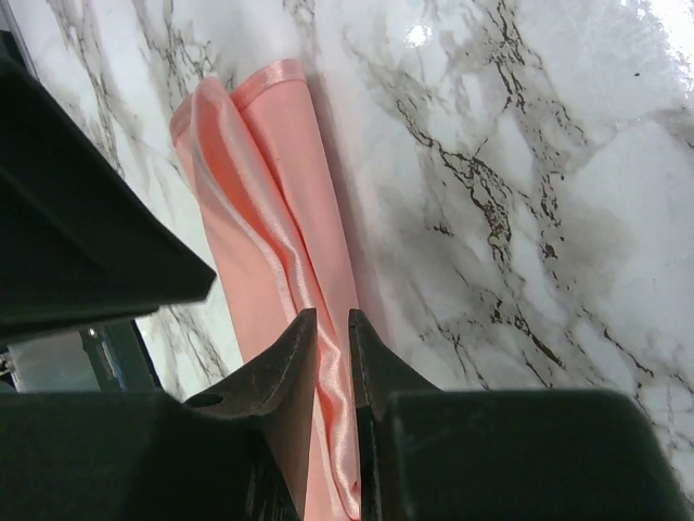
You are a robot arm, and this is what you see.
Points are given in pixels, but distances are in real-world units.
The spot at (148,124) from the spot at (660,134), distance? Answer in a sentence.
Measured in 3D, the distance from the spot at (148,124) to the spot at (660,134) is 0.266 meters.
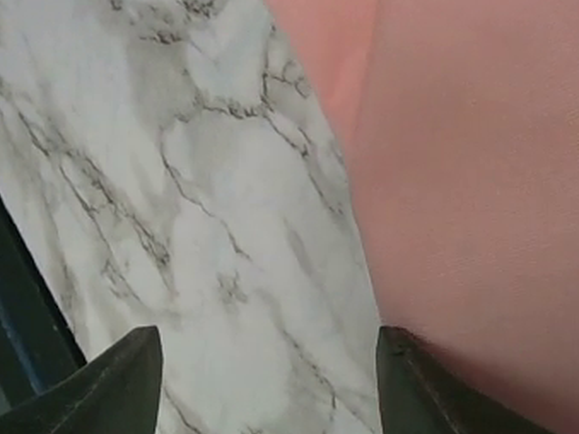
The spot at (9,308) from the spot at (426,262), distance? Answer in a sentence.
Measured in 3D, the distance from the spot at (9,308) to the spot at (426,262) is 0.338 meters.
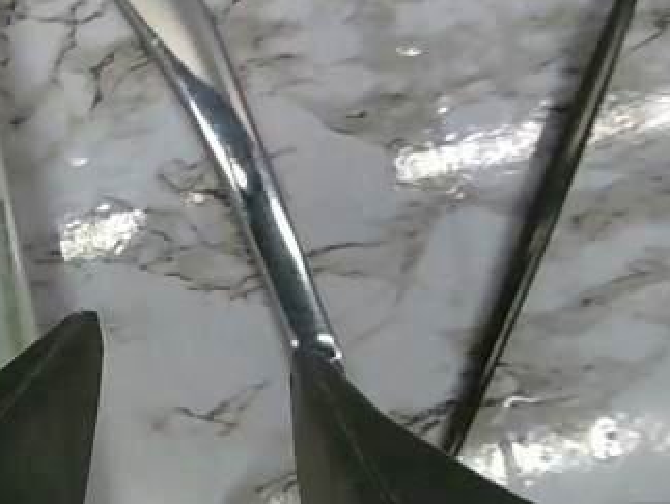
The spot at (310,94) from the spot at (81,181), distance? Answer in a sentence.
Measured in 3D, the distance from the spot at (310,94) to the spot at (81,181) is 0.065 meters.
